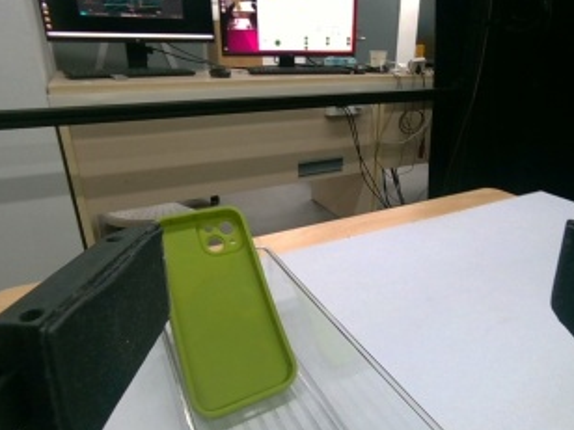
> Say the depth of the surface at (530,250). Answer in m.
0.477m
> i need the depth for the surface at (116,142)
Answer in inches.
53.4in
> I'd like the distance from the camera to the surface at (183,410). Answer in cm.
28.1cm
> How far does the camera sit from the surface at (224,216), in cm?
34.6cm
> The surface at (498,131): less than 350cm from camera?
yes
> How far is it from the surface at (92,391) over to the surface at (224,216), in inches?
11.1in
